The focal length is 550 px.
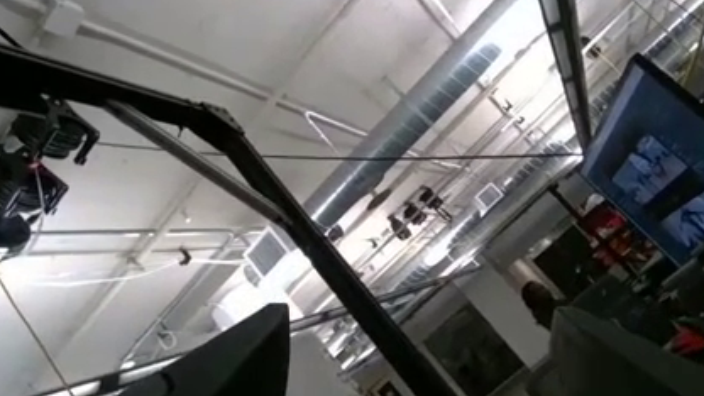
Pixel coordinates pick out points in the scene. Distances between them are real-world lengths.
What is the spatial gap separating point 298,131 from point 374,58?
670 mm

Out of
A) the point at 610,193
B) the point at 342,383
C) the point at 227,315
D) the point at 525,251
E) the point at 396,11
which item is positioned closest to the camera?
the point at 610,193

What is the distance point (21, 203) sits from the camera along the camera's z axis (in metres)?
2.34

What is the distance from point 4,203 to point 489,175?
4.37m

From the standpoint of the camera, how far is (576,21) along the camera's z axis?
316.0 cm

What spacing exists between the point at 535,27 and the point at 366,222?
2296 mm

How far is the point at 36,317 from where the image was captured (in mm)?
3212

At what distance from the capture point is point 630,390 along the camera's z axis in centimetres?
7.6

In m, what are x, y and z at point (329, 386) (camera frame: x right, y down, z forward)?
(-0.194, 1.637, 4.678)

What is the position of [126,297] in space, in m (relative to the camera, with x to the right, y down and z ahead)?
(-1.500, 0.663, 3.672)

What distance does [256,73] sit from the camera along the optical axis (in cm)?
296.5

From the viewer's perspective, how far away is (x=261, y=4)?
265.1cm

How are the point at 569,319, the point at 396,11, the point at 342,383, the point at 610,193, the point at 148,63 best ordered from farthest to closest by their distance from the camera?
the point at 342,383 → the point at 396,11 → the point at 148,63 → the point at 610,193 → the point at 569,319

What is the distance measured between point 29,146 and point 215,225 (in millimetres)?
1709

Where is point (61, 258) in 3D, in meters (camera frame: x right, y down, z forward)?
(-1.583, 0.332, 3.036)

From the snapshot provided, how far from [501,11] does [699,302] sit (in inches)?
129.68

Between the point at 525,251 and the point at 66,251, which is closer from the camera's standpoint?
the point at 66,251

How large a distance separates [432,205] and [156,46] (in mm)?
3381

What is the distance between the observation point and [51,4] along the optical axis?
1951 mm

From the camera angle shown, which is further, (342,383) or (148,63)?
(342,383)

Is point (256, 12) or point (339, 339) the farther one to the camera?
point (339, 339)

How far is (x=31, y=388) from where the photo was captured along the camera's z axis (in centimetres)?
363.3

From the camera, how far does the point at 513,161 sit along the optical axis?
18.349 ft
